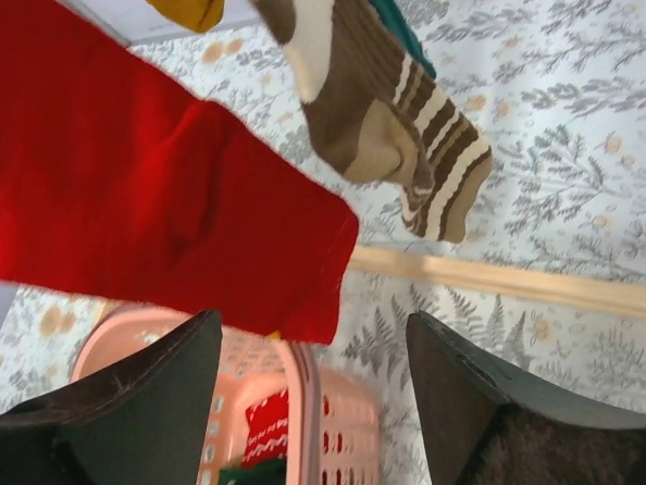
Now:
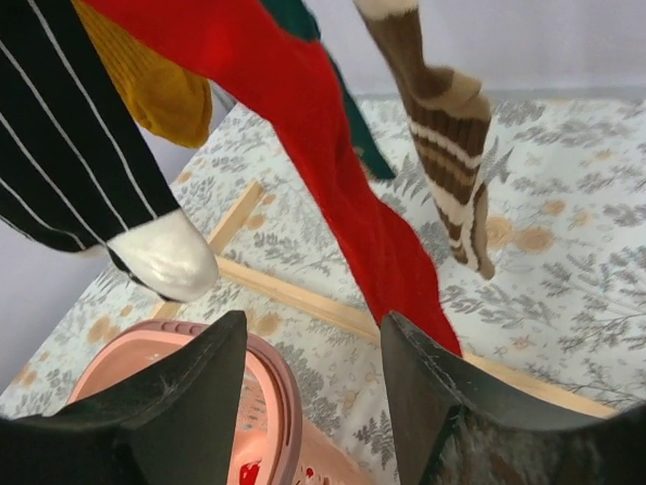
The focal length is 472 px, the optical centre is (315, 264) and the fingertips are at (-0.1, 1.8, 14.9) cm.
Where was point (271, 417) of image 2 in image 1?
[285, 362]
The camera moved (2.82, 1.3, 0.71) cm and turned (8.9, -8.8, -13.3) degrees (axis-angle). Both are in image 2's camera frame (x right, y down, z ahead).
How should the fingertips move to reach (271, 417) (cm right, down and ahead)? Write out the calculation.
Same point in image 1: (285, 362)
Lens distortion: small
With the camera's turn undone = (285, 362) rotated by (-8.9, 8.8, 13.3) degrees = (326, 439)
Shift in x = 326 - 271 = 55 px
Pixels from centre = 326 - 315 = 11 px
Depth = (focal length × move right - pixels from centre × move ahead) / shift = (472 × 2.82 - 11 × 0.71) / 55 = (1331.04 - 7.81) / 55 = 1323.23 / 55 = 24.1 cm
Right of the camera = (x - centre x) × depth / focal length = (271 - 315) × 24.1 / 472 = -2.2 cm
Down from the camera = (y - centre y) × depth / focal length = (417 - 264) × 24.1 / 472 = 7.8 cm
From the fingertips = (right, down, depth) - fingertips = (-2.2, 7.8, 24.1) - (-0.1, 1.8, 14.9) = (-2.1, 6.0, 9.2) cm
If I closed now, would that point be between the fingertips? no
